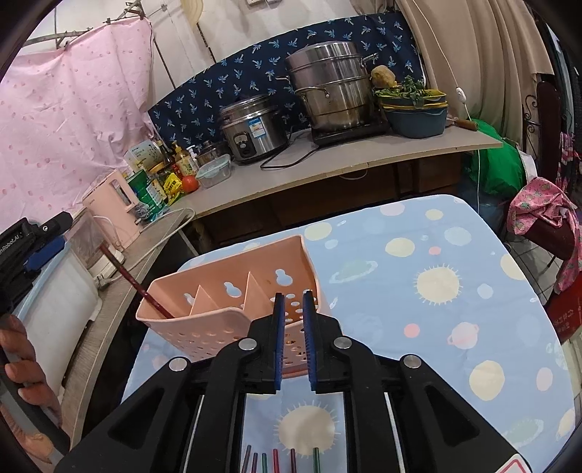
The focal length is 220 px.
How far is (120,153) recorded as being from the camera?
0.821 metres

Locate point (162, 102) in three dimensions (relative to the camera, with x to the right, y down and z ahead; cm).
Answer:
(-71.7, -78.1, 90.2)

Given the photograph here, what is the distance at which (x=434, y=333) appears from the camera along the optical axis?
8.05 inches

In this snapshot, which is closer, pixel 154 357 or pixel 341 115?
pixel 154 357

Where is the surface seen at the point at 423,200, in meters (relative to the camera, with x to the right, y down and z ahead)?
(0.262, -0.088, 0.390)

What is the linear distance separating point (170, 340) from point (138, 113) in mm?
1220

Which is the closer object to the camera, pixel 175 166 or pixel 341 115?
pixel 341 115

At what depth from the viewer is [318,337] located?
8.2cm

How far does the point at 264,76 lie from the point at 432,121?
77.0 centimetres

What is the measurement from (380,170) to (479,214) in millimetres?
513

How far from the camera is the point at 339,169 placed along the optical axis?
21.84 inches

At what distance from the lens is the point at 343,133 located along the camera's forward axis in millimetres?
682

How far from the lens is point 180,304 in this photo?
0.242 metres

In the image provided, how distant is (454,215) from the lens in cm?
32.7

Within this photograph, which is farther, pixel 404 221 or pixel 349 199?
pixel 349 199

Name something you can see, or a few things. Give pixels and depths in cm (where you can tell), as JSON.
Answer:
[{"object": "pink slotted utensil basket", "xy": [218, 324], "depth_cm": 16.4}, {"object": "dark red chopstick", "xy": [133, 281]}, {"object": "blue planet-print table", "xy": [437, 291], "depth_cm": 24.2}]

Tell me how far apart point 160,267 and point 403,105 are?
35.71 inches

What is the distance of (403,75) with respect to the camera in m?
0.697
